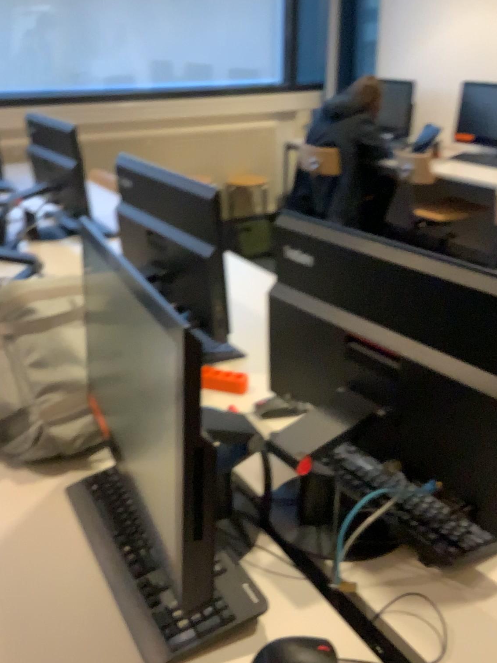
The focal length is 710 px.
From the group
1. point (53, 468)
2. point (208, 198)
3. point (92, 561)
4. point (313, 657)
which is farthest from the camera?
point (208, 198)

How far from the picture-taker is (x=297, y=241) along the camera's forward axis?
50.1 inches

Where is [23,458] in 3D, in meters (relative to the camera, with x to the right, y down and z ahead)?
(-0.43, 0.24, 1.36)

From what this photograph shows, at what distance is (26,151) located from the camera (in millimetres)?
2862

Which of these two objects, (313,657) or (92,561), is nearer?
(313,657)

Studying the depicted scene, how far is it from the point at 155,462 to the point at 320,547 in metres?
0.35

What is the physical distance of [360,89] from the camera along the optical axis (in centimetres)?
476

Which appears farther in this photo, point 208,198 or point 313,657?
point 208,198

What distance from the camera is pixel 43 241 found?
2.77 meters

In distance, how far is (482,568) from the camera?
1.13 m

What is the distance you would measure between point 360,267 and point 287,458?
1.10 ft

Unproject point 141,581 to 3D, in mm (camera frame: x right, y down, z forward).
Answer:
(-157, 367, 1057)

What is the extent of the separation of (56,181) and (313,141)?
241 cm

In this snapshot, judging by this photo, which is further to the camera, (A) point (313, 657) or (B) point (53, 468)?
(B) point (53, 468)

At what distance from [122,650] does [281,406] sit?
2.06 ft

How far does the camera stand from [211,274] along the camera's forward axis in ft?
5.56

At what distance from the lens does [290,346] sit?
4.42ft

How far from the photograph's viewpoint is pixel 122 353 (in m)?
1.00

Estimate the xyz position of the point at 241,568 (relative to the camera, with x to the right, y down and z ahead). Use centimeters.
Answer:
(-1, 36, 109)

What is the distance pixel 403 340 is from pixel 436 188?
3.60m

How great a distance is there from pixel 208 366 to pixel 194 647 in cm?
73

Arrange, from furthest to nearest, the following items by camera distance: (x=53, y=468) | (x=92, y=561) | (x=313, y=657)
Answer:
(x=53, y=468) → (x=92, y=561) → (x=313, y=657)

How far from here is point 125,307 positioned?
0.97 meters
